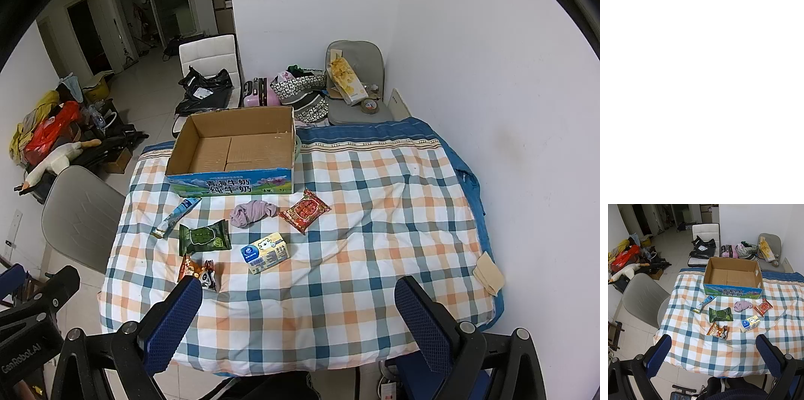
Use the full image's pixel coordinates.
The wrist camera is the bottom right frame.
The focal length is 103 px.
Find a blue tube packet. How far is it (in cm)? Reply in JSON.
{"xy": [704, 303], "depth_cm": 55.5}
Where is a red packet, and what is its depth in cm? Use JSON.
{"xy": [763, 306], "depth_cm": 53.3}
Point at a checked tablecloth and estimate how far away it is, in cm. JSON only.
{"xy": [787, 308], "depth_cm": 51.6}
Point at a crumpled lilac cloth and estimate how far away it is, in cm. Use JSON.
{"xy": [742, 305], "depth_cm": 54.5}
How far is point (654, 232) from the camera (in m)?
3.03
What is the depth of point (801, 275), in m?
0.63
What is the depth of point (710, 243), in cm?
116.3
